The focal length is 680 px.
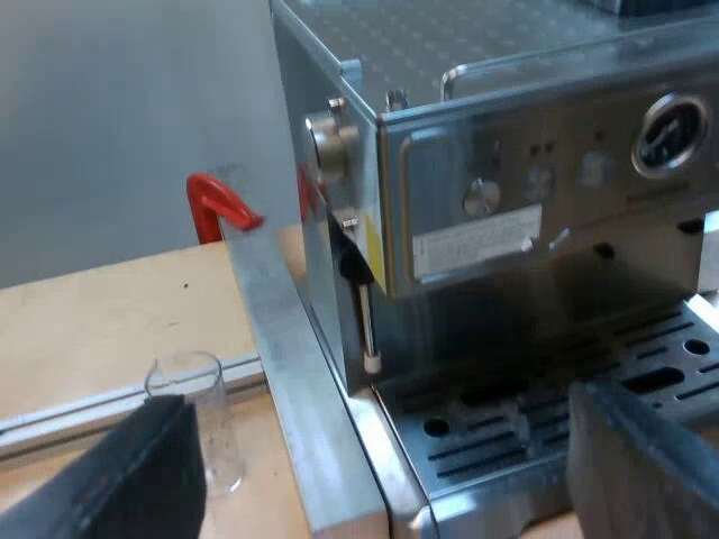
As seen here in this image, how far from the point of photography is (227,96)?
87.4 cm

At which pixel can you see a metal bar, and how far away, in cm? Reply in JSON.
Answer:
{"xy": [281, 348], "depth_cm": 58.4}

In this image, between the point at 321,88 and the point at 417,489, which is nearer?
the point at 321,88

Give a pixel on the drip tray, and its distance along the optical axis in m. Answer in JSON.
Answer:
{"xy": [628, 371], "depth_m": 0.525}

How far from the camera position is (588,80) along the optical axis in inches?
12.18

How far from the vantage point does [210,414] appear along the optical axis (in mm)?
475

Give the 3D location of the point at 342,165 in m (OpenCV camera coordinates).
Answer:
(-0.014, -0.065, 0.362)

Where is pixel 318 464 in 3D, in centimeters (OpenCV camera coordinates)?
(-3.5, 12.5, 48.2)

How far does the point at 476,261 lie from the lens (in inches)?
13.65

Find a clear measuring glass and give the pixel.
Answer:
(202, 416)

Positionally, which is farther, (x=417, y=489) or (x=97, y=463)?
(x=417, y=489)

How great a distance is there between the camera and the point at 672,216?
37.3 cm

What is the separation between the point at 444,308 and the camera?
51.3 centimetres

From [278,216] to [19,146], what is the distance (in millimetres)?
343

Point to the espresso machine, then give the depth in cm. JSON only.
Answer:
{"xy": [504, 146], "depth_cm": 31.3}

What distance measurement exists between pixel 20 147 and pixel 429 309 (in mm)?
609

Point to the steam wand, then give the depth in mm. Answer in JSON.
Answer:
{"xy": [365, 313], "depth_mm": 480}

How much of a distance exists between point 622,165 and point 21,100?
0.73 metres

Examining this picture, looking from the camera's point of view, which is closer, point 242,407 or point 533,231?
point 533,231

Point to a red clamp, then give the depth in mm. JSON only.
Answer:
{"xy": [214, 202], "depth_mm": 772}

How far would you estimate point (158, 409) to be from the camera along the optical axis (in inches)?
4.18

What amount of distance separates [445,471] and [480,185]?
22.3cm

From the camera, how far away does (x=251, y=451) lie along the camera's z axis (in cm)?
56.1
